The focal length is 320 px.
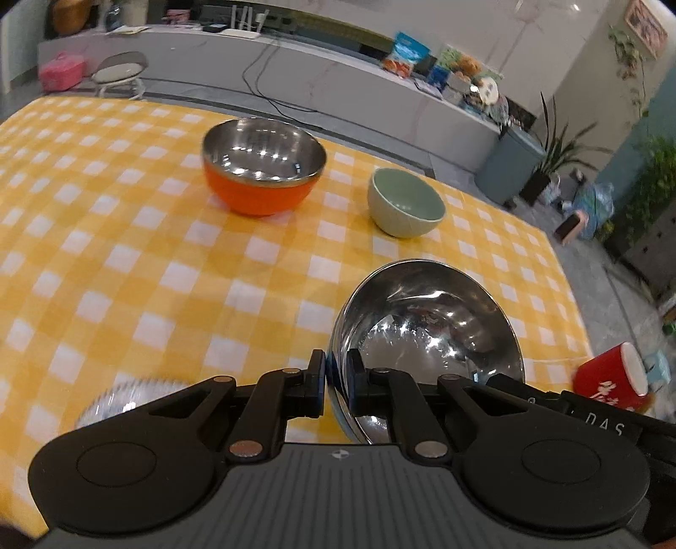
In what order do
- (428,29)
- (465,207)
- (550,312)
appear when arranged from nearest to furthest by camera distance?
(550,312) → (465,207) → (428,29)

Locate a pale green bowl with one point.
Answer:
[405, 203]

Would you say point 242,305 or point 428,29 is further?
point 428,29

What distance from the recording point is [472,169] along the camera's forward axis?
5.238 feet

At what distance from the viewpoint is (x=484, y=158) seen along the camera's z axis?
5.012 ft

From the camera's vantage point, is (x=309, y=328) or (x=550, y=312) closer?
(x=309, y=328)

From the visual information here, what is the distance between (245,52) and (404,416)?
5.483 ft

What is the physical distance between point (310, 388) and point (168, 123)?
46.0cm

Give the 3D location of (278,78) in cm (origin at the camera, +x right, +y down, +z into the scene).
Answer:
(-29.9, -100.5, 130.3)

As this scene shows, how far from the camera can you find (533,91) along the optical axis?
1352 millimetres

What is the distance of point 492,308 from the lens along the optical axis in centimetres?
19.0

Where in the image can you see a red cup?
(612, 379)

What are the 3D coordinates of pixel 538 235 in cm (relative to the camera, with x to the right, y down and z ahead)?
(40.3, -9.5, 54.1)

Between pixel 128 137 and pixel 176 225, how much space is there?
0.206 m

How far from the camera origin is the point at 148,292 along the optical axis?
9.00 inches

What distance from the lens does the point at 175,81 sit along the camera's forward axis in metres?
1.285

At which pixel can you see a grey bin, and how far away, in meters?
[507,164], 1.344 meters

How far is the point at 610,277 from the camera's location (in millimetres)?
1662

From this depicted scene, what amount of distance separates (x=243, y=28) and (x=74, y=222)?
1.621 metres

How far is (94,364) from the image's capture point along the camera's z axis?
0.582ft

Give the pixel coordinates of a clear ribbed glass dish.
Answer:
[126, 401]
